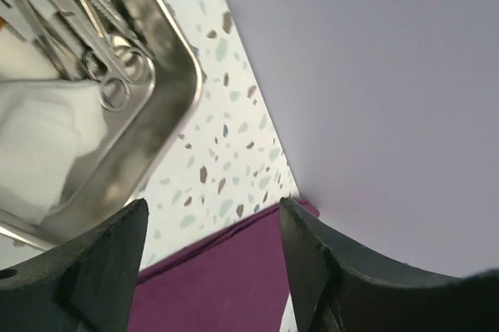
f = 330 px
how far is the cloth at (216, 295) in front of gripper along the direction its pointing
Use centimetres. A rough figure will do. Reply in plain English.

Projected onto the approach axis, the distance from the fingertips to the cloth at (216, 295) comes to 7 centimetres.

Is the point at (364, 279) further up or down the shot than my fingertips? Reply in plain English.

In the shot, the point at (364, 279) appears further down.

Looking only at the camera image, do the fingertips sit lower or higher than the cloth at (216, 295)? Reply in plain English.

The fingertips are higher in the camera image.

